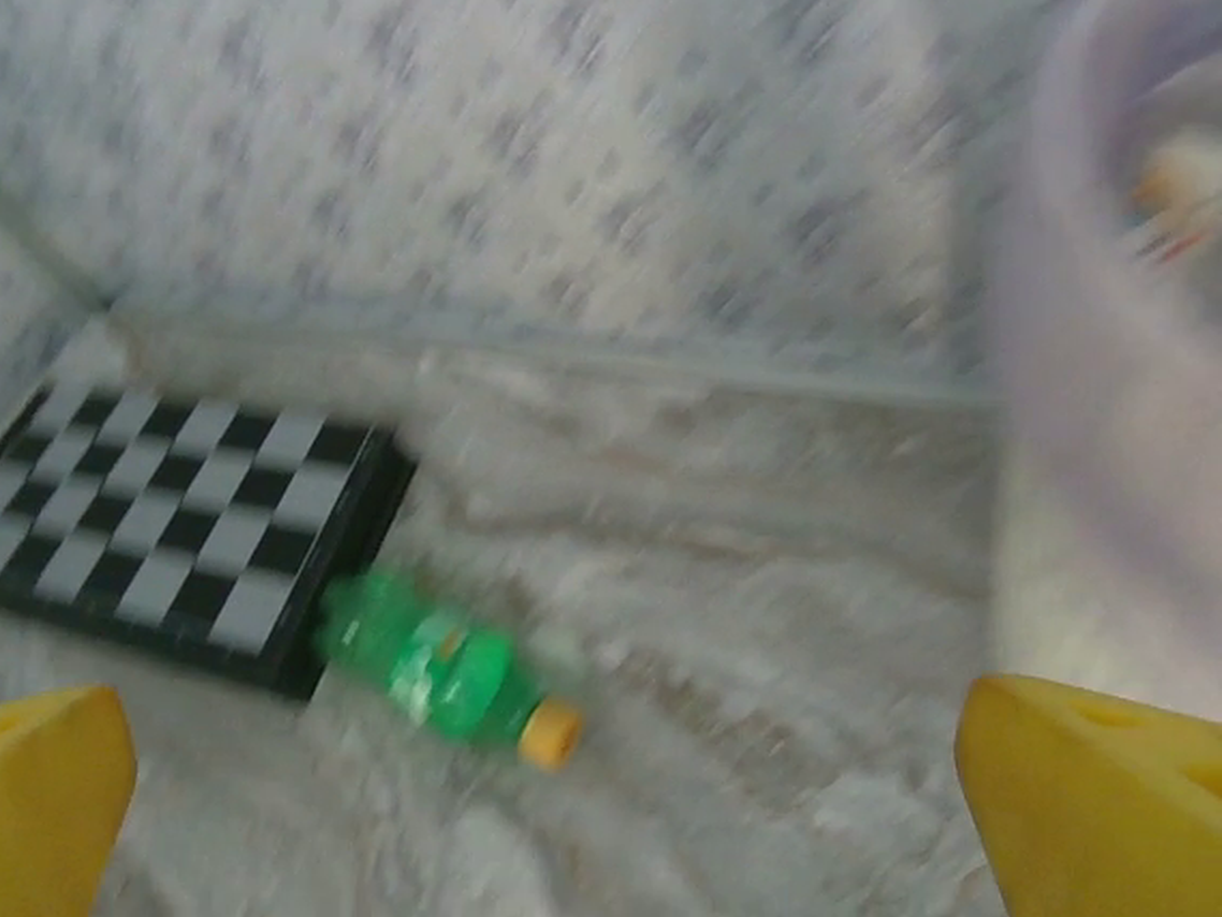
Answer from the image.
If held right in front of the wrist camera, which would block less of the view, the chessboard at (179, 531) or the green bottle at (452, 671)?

The green bottle

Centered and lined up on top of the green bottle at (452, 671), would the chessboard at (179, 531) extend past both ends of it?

Yes

